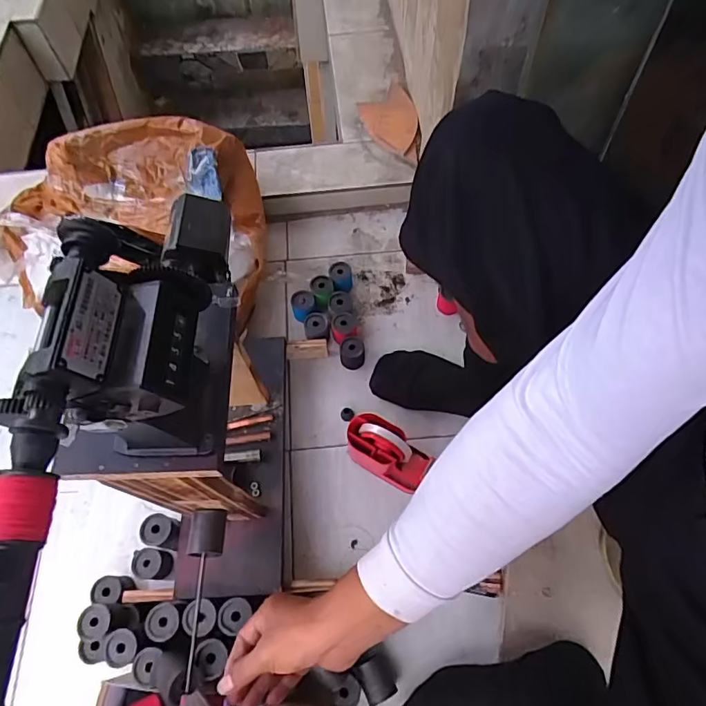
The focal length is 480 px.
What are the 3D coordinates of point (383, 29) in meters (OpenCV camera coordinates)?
(0.079, -0.847, 1.261)

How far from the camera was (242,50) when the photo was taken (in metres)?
2.012

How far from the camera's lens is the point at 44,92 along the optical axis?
149.1 centimetres

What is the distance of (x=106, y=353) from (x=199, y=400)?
0.139m

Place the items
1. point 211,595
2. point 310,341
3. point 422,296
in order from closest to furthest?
point 211,595 < point 310,341 < point 422,296

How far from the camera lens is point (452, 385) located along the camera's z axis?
82.6 cm

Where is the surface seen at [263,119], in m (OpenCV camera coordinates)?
(-0.397, -1.037, 2.138)

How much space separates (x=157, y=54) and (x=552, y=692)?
8.015ft

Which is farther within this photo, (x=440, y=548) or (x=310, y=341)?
(x=310, y=341)

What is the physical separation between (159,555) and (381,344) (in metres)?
0.501

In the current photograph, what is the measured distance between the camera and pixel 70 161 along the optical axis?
33.33 inches

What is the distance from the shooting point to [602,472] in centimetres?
34.0

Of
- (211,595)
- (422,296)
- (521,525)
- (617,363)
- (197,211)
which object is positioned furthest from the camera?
(422,296)

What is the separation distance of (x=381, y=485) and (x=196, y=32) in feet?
7.209

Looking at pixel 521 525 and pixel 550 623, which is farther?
pixel 550 623

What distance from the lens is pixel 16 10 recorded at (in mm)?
1396

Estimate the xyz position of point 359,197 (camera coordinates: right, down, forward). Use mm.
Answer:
(14, -333, 1030)

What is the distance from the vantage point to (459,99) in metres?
0.708

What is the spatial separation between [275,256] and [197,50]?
5.330ft

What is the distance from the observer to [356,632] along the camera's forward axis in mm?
431

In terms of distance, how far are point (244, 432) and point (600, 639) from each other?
23.13 inches

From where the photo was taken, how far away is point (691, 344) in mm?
266

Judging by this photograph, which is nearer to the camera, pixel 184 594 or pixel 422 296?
pixel 184 594
